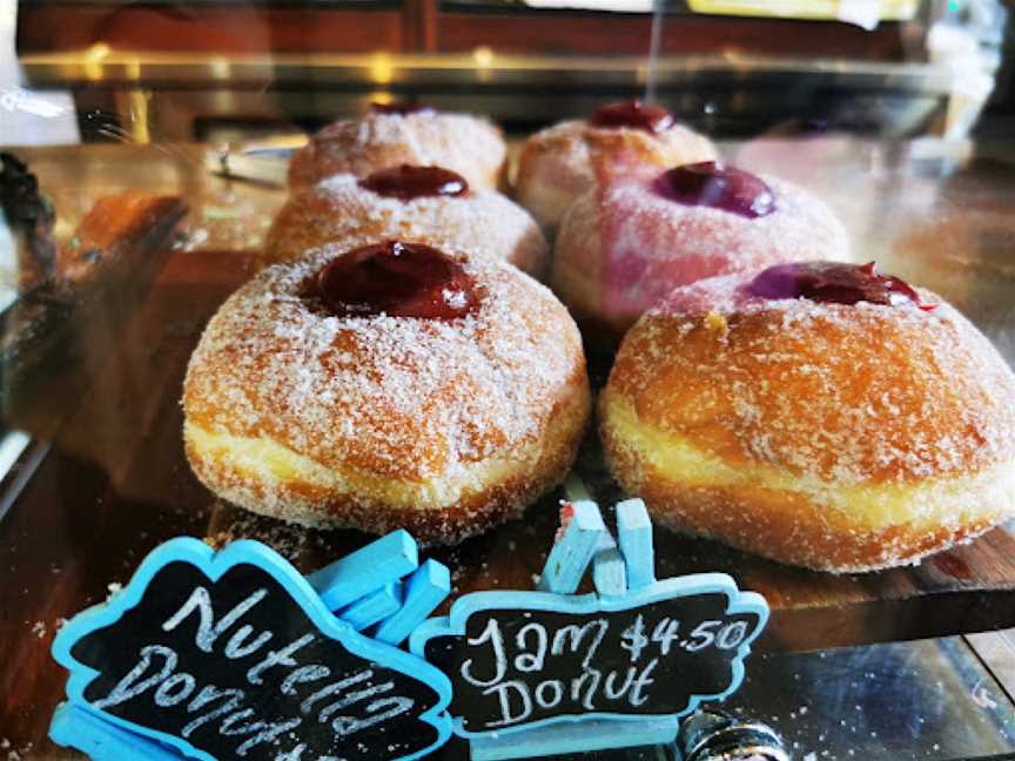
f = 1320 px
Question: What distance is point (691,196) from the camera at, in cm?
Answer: About 38.7 cm.

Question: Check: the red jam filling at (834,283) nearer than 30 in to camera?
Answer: Yes.

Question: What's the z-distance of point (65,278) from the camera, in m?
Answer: About 0.385 m.

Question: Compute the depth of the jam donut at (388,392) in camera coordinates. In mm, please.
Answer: About 292 mm.

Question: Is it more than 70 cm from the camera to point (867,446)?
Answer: No.

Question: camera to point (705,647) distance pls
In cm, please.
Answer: About 26.6 cm.

